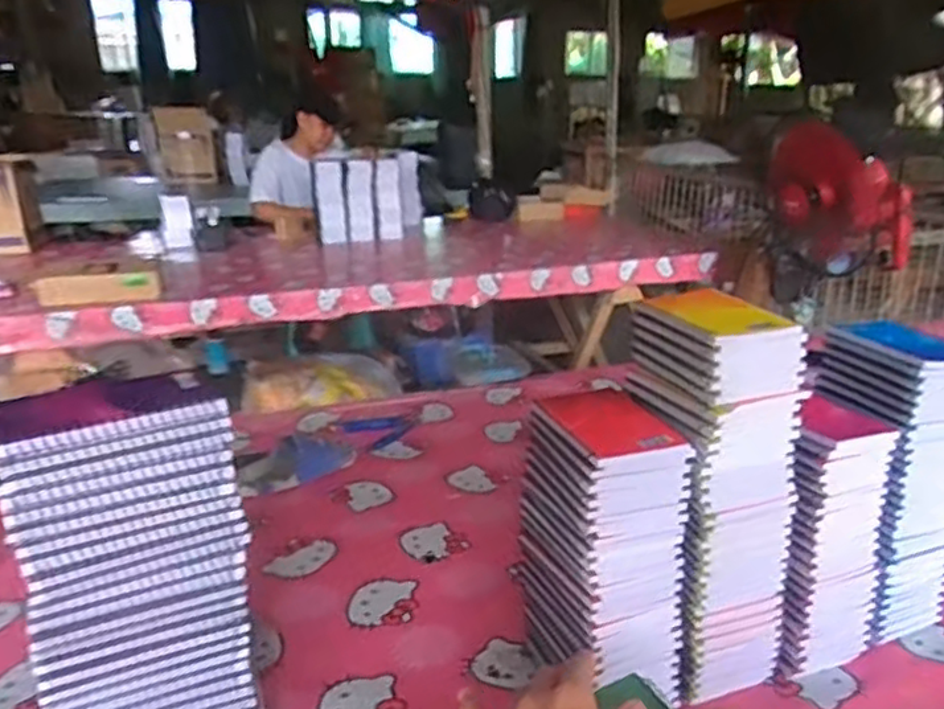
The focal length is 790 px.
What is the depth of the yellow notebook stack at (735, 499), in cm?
71.1
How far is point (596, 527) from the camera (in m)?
0.63
